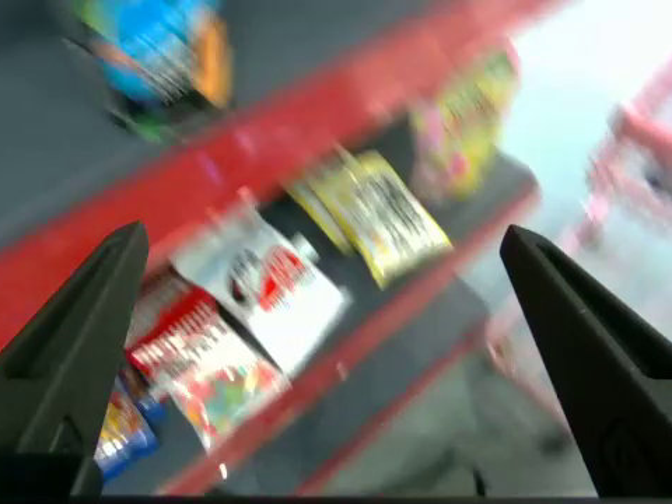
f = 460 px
What is the depth separation between point 193,277 and point 340,431, the farther of the two in cm? Digits only.
Answer:
31
Point 289,140 is how far from point 377,32 in cm? Digits only.
Answer:
8
the camera and point 289,140 more than 10 cm apart?
Answer:
yes
